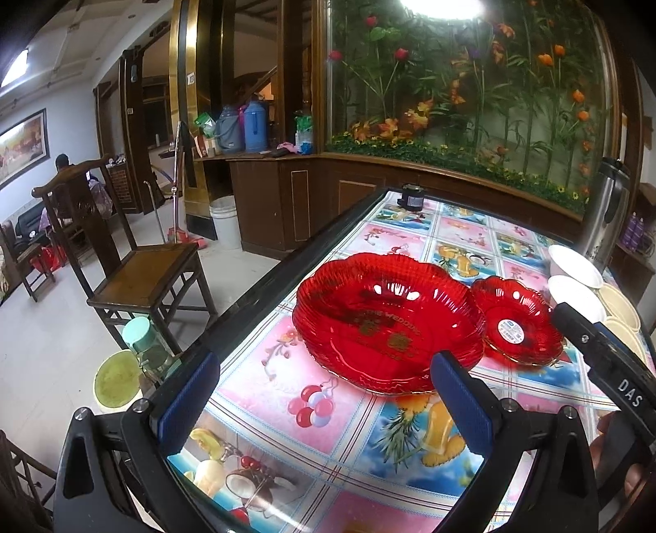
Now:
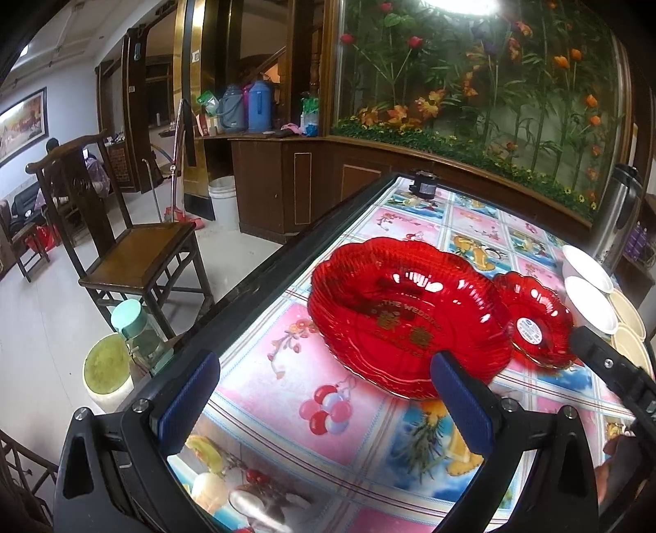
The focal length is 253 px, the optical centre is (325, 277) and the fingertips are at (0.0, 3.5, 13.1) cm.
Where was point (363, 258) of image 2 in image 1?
[346, 272]
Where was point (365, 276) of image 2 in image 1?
[348, 289]
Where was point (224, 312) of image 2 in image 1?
[226, 324]
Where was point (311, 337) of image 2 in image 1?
[299, 345]
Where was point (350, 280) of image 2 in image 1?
[335, 293]
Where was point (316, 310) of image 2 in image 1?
[301, 321]
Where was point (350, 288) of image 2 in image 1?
[334, 300]
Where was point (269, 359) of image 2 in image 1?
[262, 364]
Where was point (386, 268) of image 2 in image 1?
[369, 281]
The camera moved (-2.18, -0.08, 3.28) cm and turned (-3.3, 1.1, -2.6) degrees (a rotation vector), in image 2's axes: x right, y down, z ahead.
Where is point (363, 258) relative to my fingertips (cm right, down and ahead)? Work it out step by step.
Same point in image 1: (346, 272)
Lens distortion: small
With the camera's turn undone = (346, 272) rotated by (3.3, -1.1, 2.6) degrees = (342, 258)
Disparity in x = 342 − 363 = -21 px
Pixels from centre = 342 − 325 = 17 px
Depth = (focal length × move right − pixels from centre × move ahead) / disparity = (253 × (-2.18) − 17 × 3.28) / (-21) = (-551.54 − 55.76) / (-21) = -607.3 / (-21) = 28.9 cm
Right of the camera = (x − centre x) × depth / focal length = (363 − 325) × 28.9 / 253 = 4.3 cm
Down from the camera = (y − centre y) × depth / focal length = (258 − 277) × 28.9 / 253 = -2.2 cm
Offset = (right, down, depth) − fingertips = (4.3, -2.2, 28.9) − (0.0, 3.5, 13.1) = (4.3, -5.7, 15.8) cm
If I closed now, would that point be between the fingertips? no
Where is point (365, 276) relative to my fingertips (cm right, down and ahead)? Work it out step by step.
Same point in image 1: (348, 289)
Lens distortion: small
With the camera's turn undone = (348, 289) rotated by (3.3, -1.1, 2.6) degrees = (343, 275)
Disparity in x = 343 − 365 = -22 px
Pixels from centre = 343 − 325 = 18 px
Depth = (focal length × move right − pixels from centre × move ahead) / disparity = (253 × (-2.18) − 18 × 3.28) / (-22) = (-551.54 − 59.04) / (-22) = -610.58 / (-22) = 27.8 cm
Right of the camera = (x − centre x) × depth / focal length = (365 − 325) × 27.8 / 253 = 4.4 cm
Down from the camera = (y − centre y) × depth / focal length = (276 − 277) × 27.8 / 253 = -0.1 cm
Offset = (right, down, depth) − fingertips = (4.4, -0.1, 27.8) − (0.0, 3.5, 13.1) = (4.4, -3.6, 14.7) cm
If I closed now, would that point be between the fingertips? no
